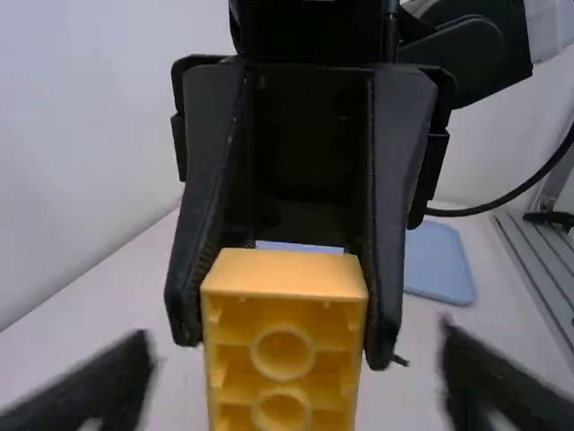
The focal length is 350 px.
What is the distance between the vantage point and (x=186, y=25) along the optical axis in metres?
0.65

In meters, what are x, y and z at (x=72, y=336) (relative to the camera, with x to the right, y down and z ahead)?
(-0.265, 0.139, 0.412)

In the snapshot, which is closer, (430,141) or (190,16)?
(430,141)

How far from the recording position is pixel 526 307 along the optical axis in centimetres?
55.7

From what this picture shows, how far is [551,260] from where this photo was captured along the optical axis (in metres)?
0.66

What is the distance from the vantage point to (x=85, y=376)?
6.7 cm

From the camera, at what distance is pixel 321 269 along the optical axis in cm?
7.2

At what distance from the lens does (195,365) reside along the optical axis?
395mm

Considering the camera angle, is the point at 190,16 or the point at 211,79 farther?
the point at 190,16

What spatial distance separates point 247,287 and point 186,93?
0.205 ft

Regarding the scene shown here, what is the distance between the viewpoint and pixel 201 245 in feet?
0.23

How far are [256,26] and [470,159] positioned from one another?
0.88 meters

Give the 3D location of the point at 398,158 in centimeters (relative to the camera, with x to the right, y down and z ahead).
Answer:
(2.5, -1.5, 8.4)

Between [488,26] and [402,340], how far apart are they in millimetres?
390

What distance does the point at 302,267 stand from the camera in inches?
2.89

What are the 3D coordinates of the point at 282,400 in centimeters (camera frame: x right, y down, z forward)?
(-0.3, 3.7, 7.2)

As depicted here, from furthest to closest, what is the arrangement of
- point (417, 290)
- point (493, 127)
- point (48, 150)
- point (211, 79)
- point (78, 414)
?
point (493, 127)
point (417, 290)
point (48, 150)
point (211, 79)
point (78, 414)

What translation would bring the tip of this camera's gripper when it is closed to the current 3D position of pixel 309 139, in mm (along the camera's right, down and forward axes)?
(5, -63, 30)

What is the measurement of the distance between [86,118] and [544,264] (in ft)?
2.65

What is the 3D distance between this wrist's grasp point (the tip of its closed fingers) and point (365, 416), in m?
0.32

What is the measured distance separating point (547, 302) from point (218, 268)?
654 mm

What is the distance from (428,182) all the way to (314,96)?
5.8 cm

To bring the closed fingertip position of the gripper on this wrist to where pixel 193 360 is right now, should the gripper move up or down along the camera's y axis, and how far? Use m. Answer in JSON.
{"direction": "down", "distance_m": 0.128}

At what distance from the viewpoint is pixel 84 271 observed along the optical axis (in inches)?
21.28

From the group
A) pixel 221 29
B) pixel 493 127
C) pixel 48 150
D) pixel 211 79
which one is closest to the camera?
pixel 211 79

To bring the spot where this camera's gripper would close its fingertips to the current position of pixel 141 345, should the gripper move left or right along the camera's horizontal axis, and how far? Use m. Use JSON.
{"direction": "left", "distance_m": 0.037}

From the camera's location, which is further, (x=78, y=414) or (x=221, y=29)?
(x=221, y=29)
